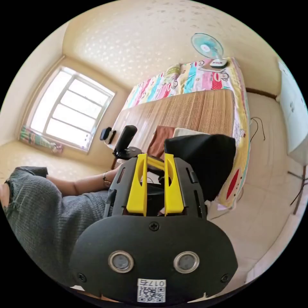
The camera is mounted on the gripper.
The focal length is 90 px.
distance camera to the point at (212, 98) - 0.57 metres
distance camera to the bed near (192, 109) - 0.68 metres
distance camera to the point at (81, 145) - 1.83 metres
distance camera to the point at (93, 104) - 1.68 metres
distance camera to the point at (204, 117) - 0.59 metres
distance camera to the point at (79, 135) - 1.71 metres
